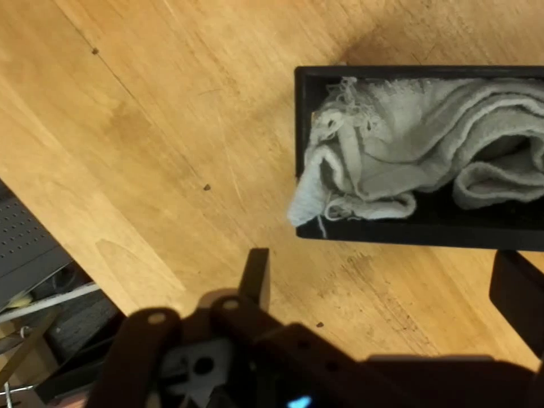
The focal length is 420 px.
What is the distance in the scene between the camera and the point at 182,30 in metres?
0.32

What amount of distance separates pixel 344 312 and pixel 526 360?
0.512 ft

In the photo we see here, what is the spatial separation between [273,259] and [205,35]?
0.606 ft

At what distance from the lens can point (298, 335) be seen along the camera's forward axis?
94 millimetres

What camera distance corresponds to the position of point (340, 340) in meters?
0.36

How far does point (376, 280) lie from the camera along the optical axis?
342 millimetres

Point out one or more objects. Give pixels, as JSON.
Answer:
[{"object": "box", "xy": [460, 238]}]

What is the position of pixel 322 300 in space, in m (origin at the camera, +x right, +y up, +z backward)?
(0.044, -0.084, -0.357)

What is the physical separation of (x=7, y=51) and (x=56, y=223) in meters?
0.15

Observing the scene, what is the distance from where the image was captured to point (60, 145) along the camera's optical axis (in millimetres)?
368

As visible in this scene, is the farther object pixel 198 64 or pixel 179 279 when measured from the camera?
pixel 179 279

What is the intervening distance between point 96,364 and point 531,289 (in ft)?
3.38

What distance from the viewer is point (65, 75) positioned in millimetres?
349

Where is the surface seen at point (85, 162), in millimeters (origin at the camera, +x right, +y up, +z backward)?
(-158, 35, -368)

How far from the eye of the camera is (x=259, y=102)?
0.32 meters

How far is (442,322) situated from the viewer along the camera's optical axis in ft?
1.11

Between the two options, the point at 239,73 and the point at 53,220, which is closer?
the point at 239,73

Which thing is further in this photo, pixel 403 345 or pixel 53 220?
pixel 53 220
